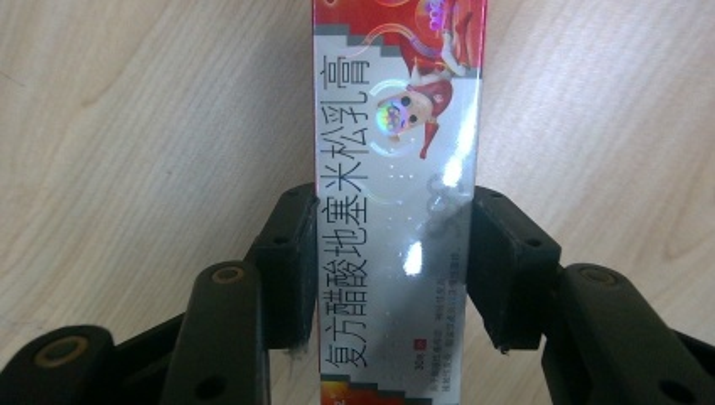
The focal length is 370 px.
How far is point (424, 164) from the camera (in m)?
0.088
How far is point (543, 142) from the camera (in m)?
0.140
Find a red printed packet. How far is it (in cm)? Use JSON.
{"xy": [398, 46], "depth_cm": 8.3}
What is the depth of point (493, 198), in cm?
9.1
